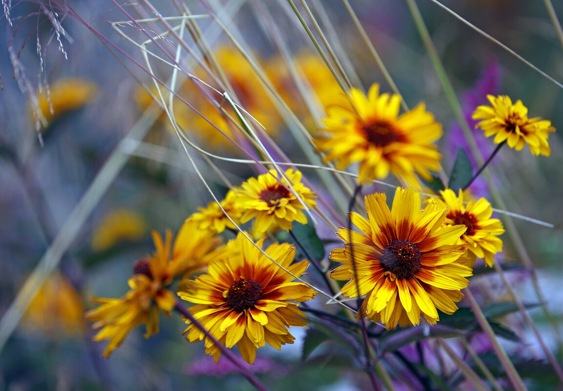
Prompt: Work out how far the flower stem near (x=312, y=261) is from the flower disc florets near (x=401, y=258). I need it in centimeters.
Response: Approx. 4.8 cm.

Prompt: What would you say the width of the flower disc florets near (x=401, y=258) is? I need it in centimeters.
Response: Approx. 1.9 cm.

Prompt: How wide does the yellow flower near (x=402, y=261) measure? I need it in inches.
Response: Approx. 2.5 in.

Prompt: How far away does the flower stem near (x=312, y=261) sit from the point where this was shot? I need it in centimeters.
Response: Approx. 29.5 cm.

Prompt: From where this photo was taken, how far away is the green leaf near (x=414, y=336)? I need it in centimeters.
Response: Approx. 28.9 cm.

